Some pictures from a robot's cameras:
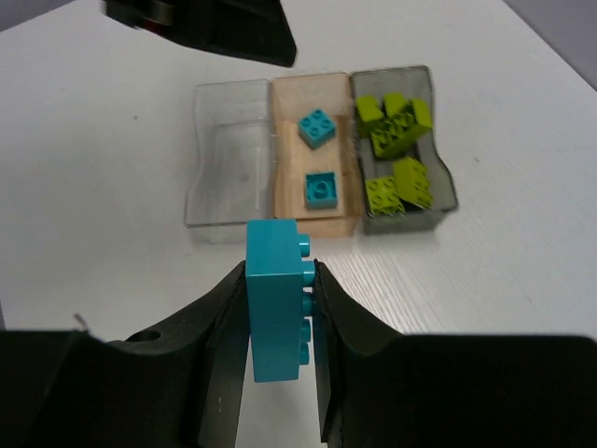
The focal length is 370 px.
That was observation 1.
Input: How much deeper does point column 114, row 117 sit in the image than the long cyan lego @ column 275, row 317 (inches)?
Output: Approx. 12.8 inches.
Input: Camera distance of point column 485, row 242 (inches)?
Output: Approx. 14.5 inches.
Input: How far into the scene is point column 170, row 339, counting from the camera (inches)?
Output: Approx. 2.8 inches.
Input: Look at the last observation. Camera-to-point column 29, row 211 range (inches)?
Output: Approx. 16.7 inches.
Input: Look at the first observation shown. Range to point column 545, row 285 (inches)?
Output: Approx. 13.7 inches.
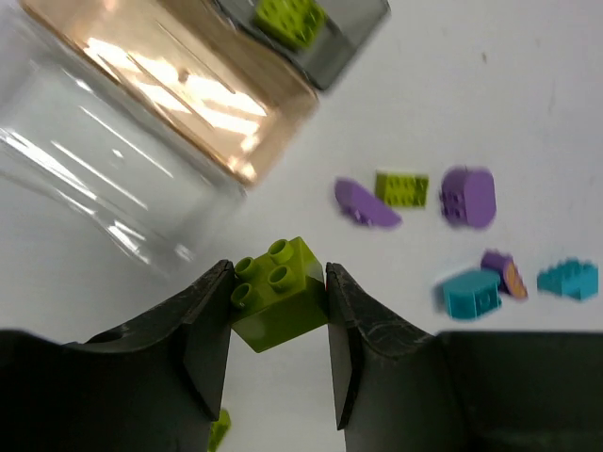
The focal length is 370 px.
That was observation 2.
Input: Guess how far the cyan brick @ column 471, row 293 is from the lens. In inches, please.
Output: Approx. 14.8 inches.
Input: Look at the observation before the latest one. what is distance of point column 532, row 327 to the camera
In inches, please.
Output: Approx. 13.3 inches.
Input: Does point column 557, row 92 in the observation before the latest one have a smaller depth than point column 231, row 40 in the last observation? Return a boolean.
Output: False
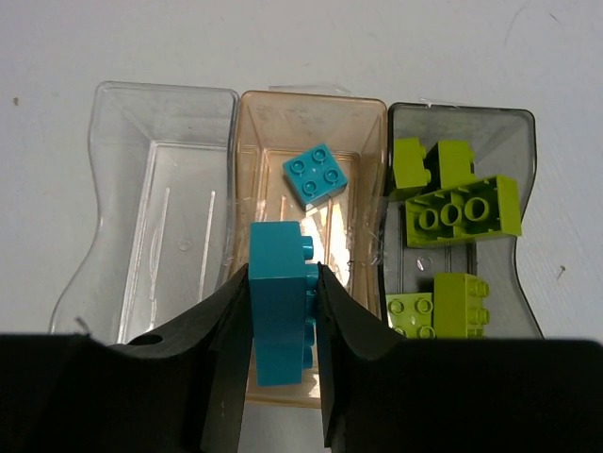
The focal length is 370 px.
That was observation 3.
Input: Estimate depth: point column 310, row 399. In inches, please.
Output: Approx. 7.0 inches.
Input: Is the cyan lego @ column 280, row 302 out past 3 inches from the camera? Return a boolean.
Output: True
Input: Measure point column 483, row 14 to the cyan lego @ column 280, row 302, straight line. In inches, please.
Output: Approx. 11.4 inches.
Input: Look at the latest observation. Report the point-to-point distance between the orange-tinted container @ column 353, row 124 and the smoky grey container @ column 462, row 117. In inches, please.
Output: Approx. 2.4 inches.
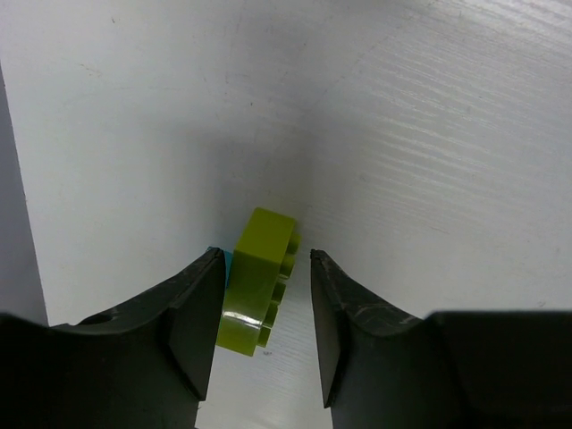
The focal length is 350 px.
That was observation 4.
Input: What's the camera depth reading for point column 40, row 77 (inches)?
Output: Approx. 5.9 inches.
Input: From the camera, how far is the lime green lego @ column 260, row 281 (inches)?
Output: Approx. 5.5 inches.
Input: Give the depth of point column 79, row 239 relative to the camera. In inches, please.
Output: Approx. 7.9 inches.
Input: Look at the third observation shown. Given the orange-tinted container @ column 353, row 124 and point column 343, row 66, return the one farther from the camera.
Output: Point column 343, row 66.
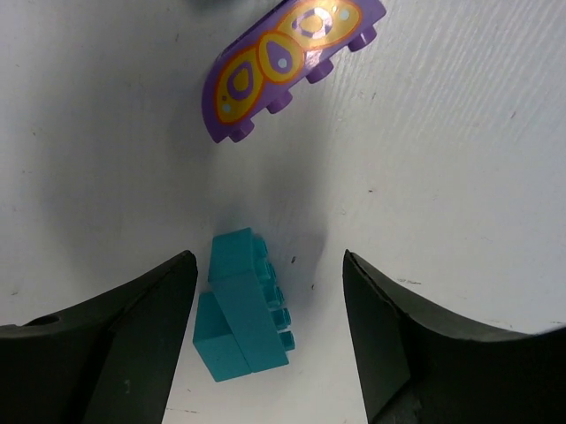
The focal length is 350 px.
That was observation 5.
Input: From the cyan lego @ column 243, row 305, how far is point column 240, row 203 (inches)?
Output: Approx. 1.8 inches.
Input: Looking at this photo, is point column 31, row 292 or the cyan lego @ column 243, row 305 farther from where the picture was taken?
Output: Point column 31, row 292.
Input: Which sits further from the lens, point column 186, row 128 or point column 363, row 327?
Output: Point column 186, row 128.
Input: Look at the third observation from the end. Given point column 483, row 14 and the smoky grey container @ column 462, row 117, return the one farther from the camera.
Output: Point column 483, row 14.
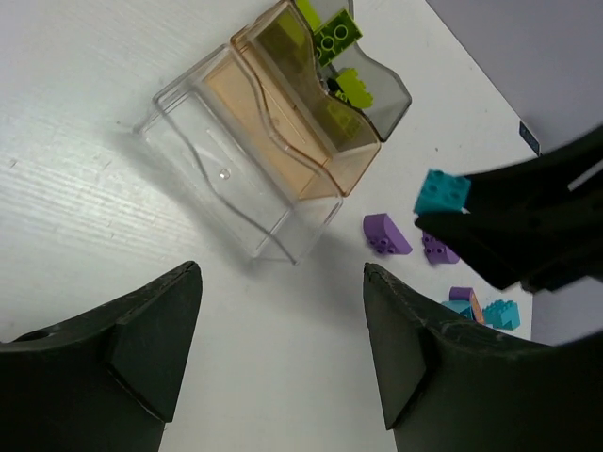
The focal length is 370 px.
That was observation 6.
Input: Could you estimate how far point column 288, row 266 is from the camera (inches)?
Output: Approx. 14.5 inches.
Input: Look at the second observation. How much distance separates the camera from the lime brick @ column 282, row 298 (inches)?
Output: Approx. 5.1 inches.
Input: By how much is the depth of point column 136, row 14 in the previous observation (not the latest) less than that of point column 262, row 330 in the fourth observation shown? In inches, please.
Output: 1.7 inches.
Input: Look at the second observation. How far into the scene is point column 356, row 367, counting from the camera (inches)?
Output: Approx. 2.9 inches.
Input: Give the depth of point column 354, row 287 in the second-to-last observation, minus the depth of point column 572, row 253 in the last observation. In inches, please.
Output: -3.6 inches.
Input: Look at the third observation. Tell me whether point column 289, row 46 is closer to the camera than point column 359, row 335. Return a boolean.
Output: False
